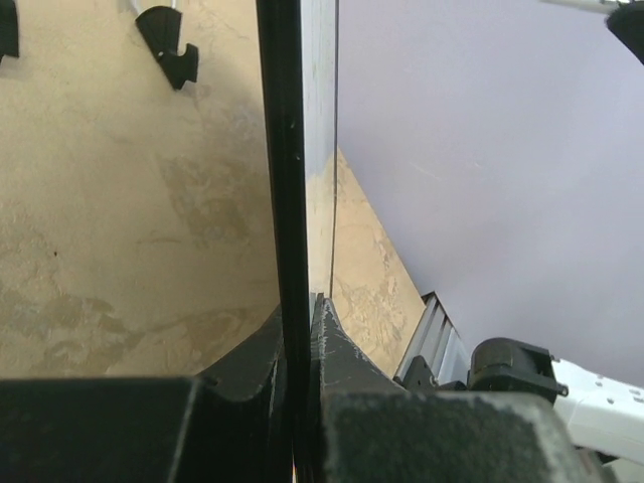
The actual distance between the spot at 497,40 and the spot at 599,66 is close to 13.7 centimeters.
Taking depth into account, the spot at 387,214 and the spot at 113,311 are 51.9 centimeters apart.
The camera sees the spot at 53,298 at a depth of 20.0 centimeters.
The range from the camera to the spot at 618,318 is 58.8 centimeters.
The spot at 497,40 appears at a camera distance of 55.9 centimeters.
Along the camera's viewing axis, the spot at 387,214 is 68.1 centimeters out.
